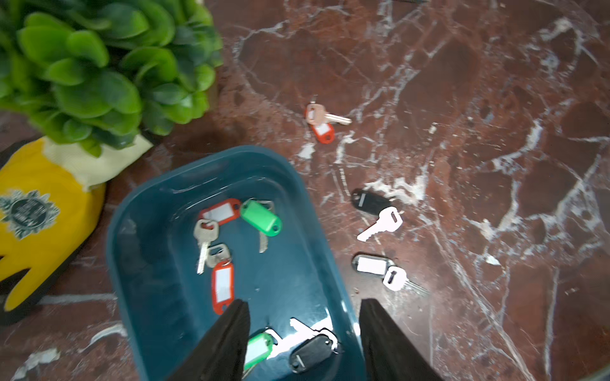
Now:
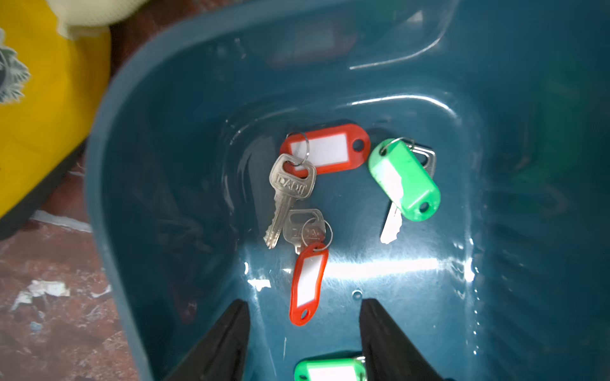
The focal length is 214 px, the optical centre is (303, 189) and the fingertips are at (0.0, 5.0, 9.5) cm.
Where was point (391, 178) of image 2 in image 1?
[253, 218]
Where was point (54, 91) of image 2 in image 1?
[75, 217]
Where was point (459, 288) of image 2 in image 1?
[308, 266]
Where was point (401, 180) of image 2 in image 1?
[259, 217]
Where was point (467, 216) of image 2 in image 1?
[297, 227]
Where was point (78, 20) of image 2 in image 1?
[92, 182]
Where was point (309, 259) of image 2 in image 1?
[220, 271]
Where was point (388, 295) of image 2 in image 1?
[272, 282]
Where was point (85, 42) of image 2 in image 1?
[94, 191]
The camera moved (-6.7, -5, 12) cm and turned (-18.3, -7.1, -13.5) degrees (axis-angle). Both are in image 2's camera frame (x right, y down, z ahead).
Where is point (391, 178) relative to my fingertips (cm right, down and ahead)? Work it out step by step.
Same point in image 1: (253, 218)
Lens distortion: small
Corrected for the turn = (253, 218) rotated by (18.3, 7.1, 13.5) degrees = (282, 140)
Shift in x = 282 - 391 = -109 px
Pixels from centre = 282 - 303 = -21 px
Depth = (focal length * move right - pixels from centre * move ahead) / shift = (214 * (-6.7) - (-21) * 12) / (-109) = (-1433.8 - (-252)) / (-109) = -1181.8 / (-109) = 10.8 cm
Right of the camera = (x - centre x) * depth / focal length = (391 - 303) * 10.8 / 214 = 4.4 cm
Down from the camera = (y - centre y) * depth / focal length = (178 - 189) * 10.8 / 214 = -0.6 cm
Offset = (right, down, depth) - fingertips = (4.4, -0.6, 10.8) - (0.0, 5.0, 9.5) = (4.4, -5.6, 1.3) cm
Is that point where the fingertips would close? no
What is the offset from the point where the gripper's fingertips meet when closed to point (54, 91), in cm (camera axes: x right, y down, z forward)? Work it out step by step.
Same point in image 1: (75, 217)
Lens distortion: small
Corrected for the turn = (75, 217) rotated by (18.3, 7.1, 13.5) degrees = (124, 101)
Shift in x = 124 - 54 = 70 px
Pixels from centre = 124 - 303 = -179 px
Depth = (focal length * move right - pixels from centre * move ahead) / shift = (214 * (-6.7) - (-179) * 12) / 70 = (-1433.8 - (-2148)) / 70 = 714.2 / 70 = 10.2 cm
Right of the camera: about -11.9 cm
Down from the camera: about -4.5 cm
Offset = (right, down, depth) - fingertips = (-11.9, -4.5, 10.2) - (0.0, 5.0, 9.5) = (-11.9, -9.5, 0.7) cm
Is that point where the fingertips would close? no
